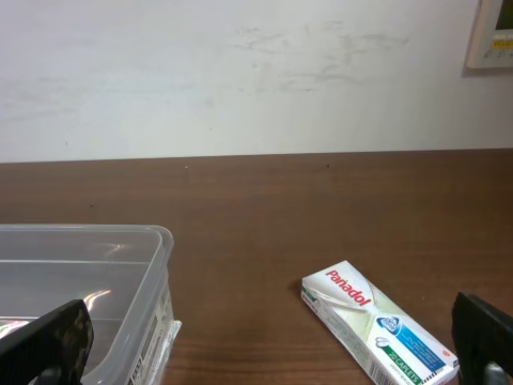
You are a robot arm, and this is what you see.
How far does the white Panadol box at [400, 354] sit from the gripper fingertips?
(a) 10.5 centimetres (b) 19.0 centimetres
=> b
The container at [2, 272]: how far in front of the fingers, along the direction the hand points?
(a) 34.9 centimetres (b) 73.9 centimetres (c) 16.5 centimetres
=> c
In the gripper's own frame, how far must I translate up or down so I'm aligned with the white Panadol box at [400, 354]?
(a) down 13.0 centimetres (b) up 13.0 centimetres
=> a
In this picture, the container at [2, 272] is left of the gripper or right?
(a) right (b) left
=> b
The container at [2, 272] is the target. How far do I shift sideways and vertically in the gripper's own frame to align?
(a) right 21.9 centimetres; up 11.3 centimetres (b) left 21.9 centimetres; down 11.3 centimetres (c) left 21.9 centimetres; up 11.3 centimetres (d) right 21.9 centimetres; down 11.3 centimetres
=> b
